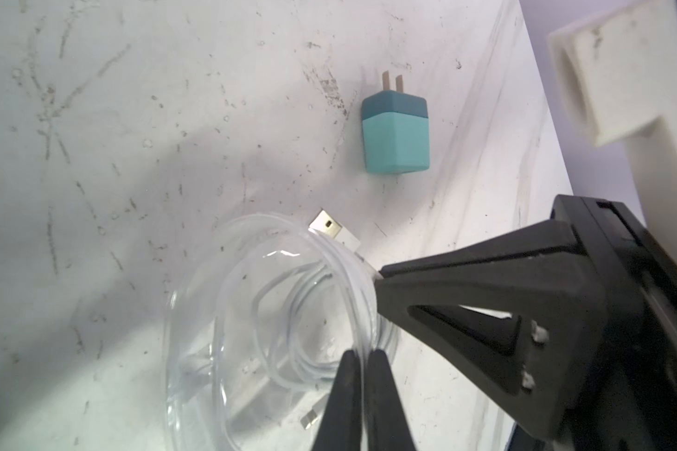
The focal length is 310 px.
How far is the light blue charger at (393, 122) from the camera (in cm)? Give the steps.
True size ≈ 4.5 cm
Edges: (361, 124), (429, 120)
Apparent size = √((429 - 361)² + (124 - 120)²) = 68 px
Distance from the camera = focal length · true size / apparent size = 310 · 4.5 / 68 = 20.5 cm
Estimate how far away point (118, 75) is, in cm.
12.5
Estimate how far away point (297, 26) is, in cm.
18.2
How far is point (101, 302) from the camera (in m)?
0.12
